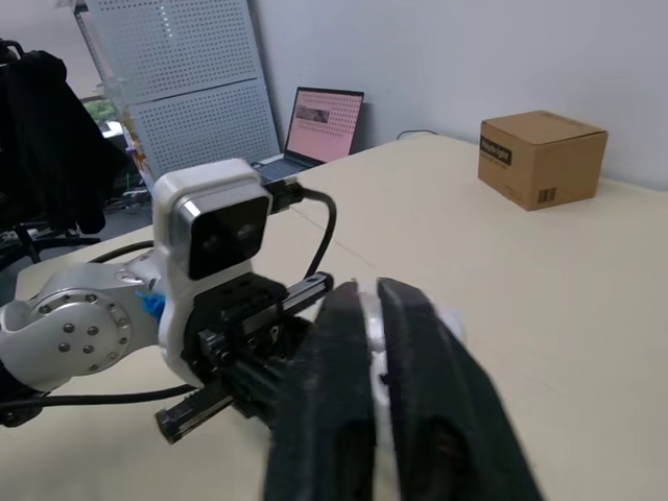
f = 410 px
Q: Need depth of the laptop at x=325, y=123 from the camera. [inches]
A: roughly 46.3 in
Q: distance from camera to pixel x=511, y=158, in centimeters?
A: roughly 54.9 cm
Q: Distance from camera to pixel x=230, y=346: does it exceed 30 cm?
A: no
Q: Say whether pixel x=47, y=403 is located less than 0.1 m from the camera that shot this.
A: no
